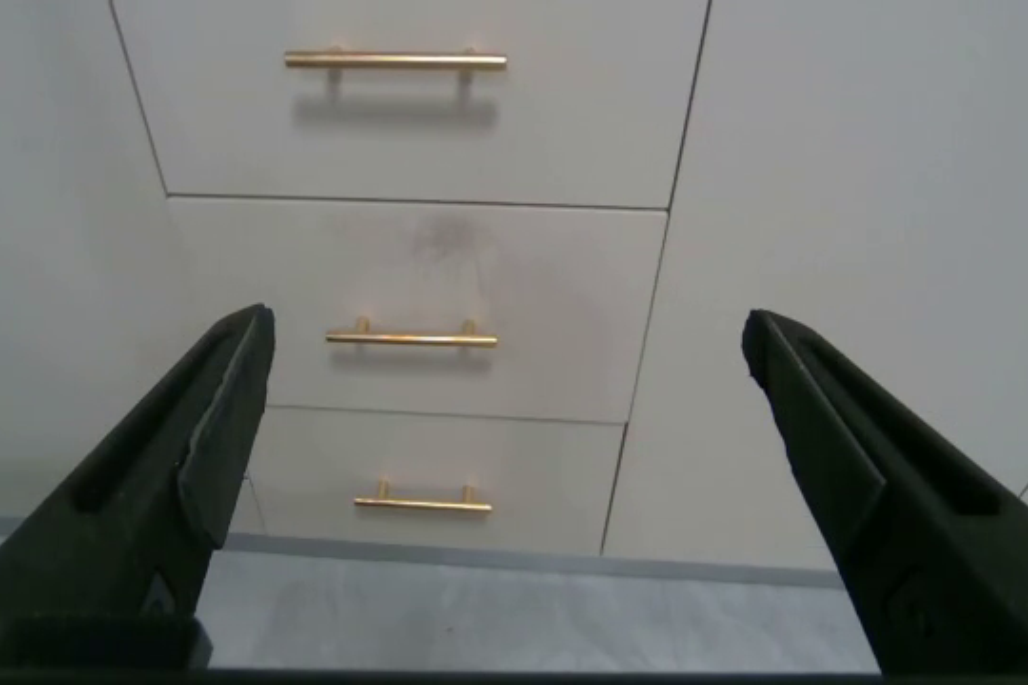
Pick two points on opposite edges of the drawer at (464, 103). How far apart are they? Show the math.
Actual span ≈ 39.0 cm
Edges: (143, 103), (686, 103)
Span in the image = 686 − 143 = 543 px
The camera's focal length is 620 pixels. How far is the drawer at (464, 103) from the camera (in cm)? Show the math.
Distance = focal length × actual span / span in the image = 620 × 39.0 / 543 = 44.5 cm
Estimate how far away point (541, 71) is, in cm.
42.1
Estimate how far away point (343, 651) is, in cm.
71.8
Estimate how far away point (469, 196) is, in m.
0.483
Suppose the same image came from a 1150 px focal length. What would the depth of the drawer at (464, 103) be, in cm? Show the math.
Distance = focal length × actual span / span in the image = 1150 × 39.0 / 543 = 82.6 cm
